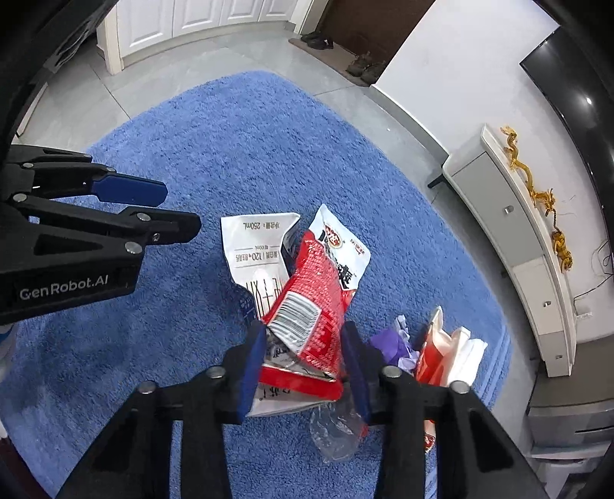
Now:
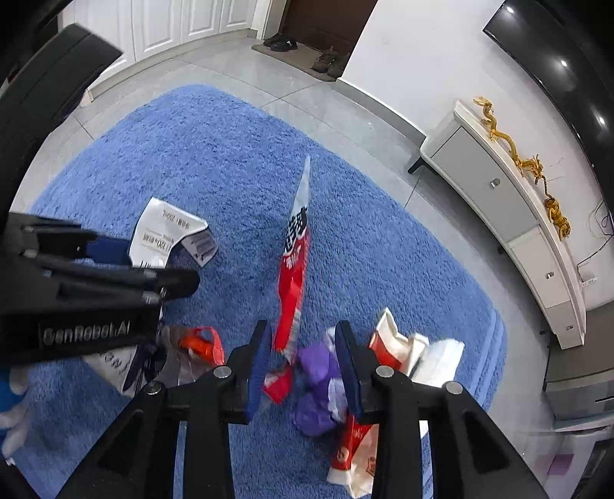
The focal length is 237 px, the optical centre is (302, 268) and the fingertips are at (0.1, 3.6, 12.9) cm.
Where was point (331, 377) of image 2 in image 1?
[400, 356]
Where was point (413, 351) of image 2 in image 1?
[459, 342]
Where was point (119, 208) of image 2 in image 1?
[198, 179]
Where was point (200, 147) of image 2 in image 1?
[284, 137]
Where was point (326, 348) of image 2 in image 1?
[396, 332]
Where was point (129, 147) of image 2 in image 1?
[204, 119]
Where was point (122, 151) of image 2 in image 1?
[196, 121]
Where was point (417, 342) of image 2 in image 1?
[463, 334]
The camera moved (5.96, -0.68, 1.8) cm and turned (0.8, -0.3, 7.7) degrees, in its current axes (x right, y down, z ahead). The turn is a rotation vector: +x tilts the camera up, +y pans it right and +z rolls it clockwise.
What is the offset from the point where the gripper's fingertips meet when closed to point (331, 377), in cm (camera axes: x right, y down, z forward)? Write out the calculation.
Match in image 1: (400, 356)
Lens distortion: too large to triangulate
Estimated depth ≈ 12.5 cm
Right of the camera ≈ 1.6 cm
Down from the camera ≈ 6.3 cm
Offset = (right, down, depth) - fingertips = (1.6, 6.3, 12.5) - (0.1, 3.6, 12.9) = (1.5, 2.7, -0.4) cm
Between the fingers? no
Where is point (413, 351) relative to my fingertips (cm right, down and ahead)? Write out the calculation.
Match in image 1: (459, 342)
Lens distortion: too large to triangulate
Estimated depth ≈ 12.3 cm
Right of the camera ≈ 6.5 cm
Down from the camera ≈ 4.9 cm
Offset = (right, down, depth) - fingertips = (6.5, 4.9, 12.3) - (0.1, 3.6, 12.9) = (6.4, 1.3, -0.6) cm
Between the fingers? no
